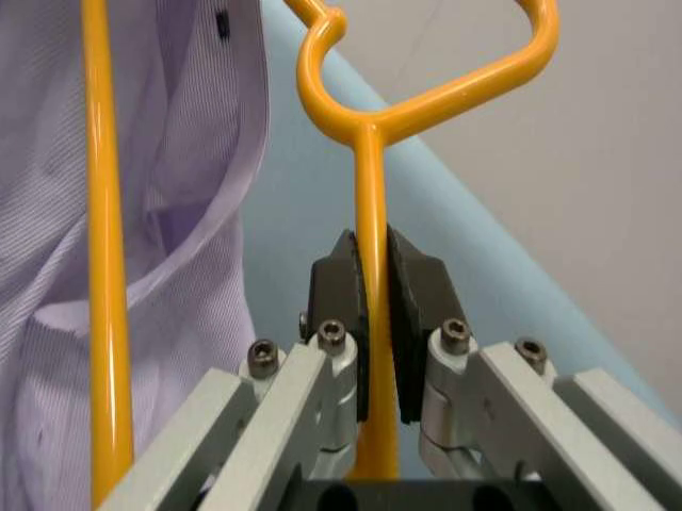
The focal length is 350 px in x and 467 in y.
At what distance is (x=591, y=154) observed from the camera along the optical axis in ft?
1.621

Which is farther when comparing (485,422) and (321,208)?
(321,208)

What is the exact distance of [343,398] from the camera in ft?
0.279

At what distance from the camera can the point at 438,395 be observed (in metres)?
0.087

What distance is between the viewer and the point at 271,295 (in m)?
0.574

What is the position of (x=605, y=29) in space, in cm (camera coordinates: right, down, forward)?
(37.2, -23.4, 47.5)

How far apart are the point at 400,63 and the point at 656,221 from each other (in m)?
0.417

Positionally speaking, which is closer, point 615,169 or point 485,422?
point 485,422

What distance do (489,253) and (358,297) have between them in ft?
1.372

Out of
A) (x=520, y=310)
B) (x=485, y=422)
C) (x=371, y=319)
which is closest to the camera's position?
(x=485, y=422)

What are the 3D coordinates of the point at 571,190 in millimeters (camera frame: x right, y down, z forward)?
(348, -73, 509)

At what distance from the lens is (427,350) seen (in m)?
0.089

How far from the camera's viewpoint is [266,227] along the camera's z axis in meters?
0.577

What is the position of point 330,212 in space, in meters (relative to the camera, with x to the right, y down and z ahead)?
(-0.008, -0.051, 0.535)

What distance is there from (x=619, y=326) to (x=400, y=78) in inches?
17.56

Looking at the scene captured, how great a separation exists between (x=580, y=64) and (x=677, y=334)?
1.012 feet

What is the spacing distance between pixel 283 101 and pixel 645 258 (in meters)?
0.554

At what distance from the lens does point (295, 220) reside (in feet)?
1.829

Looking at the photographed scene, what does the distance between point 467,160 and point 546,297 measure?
0.681ft

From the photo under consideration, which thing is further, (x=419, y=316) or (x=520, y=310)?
(x=520, y=310)

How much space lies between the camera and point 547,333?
43.7 cm

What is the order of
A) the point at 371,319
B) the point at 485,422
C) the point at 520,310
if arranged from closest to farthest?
the point at 485,422
the point at 371,319
the point at 520,310

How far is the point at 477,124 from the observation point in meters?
0.562
